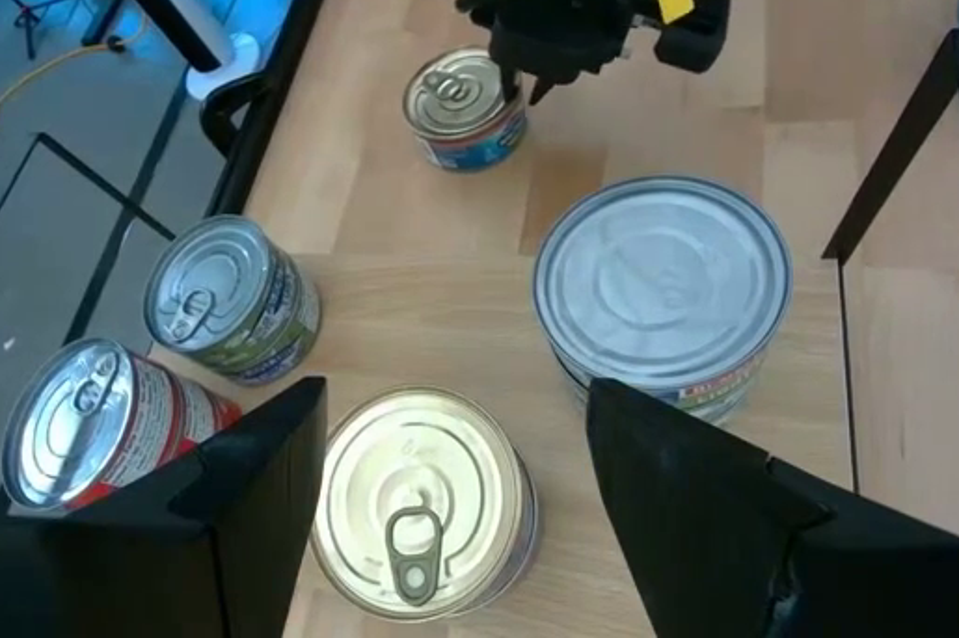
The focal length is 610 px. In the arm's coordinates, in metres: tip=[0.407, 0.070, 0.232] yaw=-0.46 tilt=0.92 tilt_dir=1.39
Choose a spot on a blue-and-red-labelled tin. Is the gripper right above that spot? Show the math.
Blue-and-red-labelled tin: pixel (468, 123)
Where the gripper would land: (574, 556)
Gap right in the image: about -0.029 m
Gap up in the image: about 0.272 m
Image right, in the arm's axes = (cos(yaw), sin(yaw)) = (cos(-0.46), sin(-0.46)) = (0.896, -0.444)
Image up, in the arm's axes = (-sin(yaw), cos(yaw)) = (0.444, 0.896)
Move = gap right * image right + gap up * image up = -0.029 * (0.896, -0.444) + 0.272 * (0.444, 0.896) = (0.095, 0.257) m
Goal = tip + move = (0.407, 0.070) + (0.095, 0.257) = (0.502, 0.327) m
Length of the move = sqrt(0.095^2 + 0.257^2) = 0.274 m
Lined up (within 0.02 m)? 0.274 >= 0.02, so no
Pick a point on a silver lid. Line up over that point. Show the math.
Silver lid: pixel (661, 283)
Where the gripper would land: (574, 556)
Gap right in the image: about 0.053 m
Gap up in the image: about 0.079 m
Image right, in the arm's axes = (cos(yaw), sin(yaw)) = (cos(-0.46), sin(-0.46)) = (0.896, -0.444)
Image up, in the arm's axes = (-sin(yaw), cos(yaw)) = (0.444, 0.896)
Move = gap right * image right + gap up * image up = 0.053 * (0.896, -0.444) + 0.079 * (0.444, 0.896) = (0.083, 0.047) m
Goal = tip + move = (0.407, 0.070) + (0.083, 0.047) = (0.490, 0.117) m
Length of the move = sqrt(0.083^2 + 0.047^2) = 0.095 m
Lined up before the move (within 0.02 m)? 0.095 >= 0.02, so no
